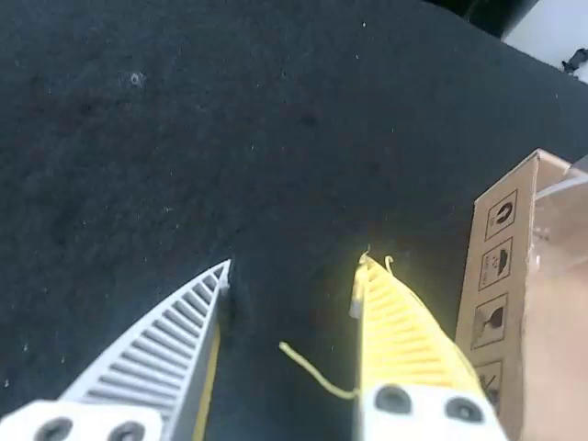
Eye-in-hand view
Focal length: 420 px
what depth is the point at x=364, y=18 at
Answer in inches.
Answer:
12.3
What's the camera depth reading for the point at x=453, y=219? Answer in inches.
Answer:
9.6
How far are the point at x=364, y=18 and the point at x=51, y=15 from each other? Answer in inches.
Answer:
8.3
From the camera's point of view, which is nearer: the point at x=386, y=41 or the point at x=449, y=212?
Answer:
point at x=449, y=212
20 in — is the point at x=51, y=15 closer than that to the camera? Answer yes or no.
Answer:
Yes
Taking depth into account, what's the distance between the point at x=386, y=41 and the point at x=426, y=123? Answer in inches.
Answer:
3.0
